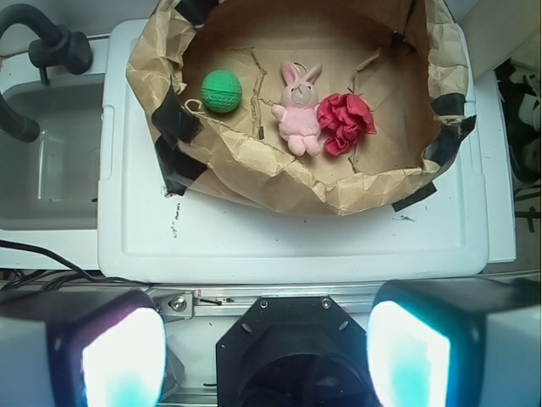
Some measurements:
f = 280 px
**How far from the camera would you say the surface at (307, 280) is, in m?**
0.27

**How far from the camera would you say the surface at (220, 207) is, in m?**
0.28

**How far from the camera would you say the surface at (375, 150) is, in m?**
0.28

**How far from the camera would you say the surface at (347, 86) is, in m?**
0.28

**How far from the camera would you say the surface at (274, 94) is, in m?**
0.28

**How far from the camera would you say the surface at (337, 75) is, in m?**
0.28

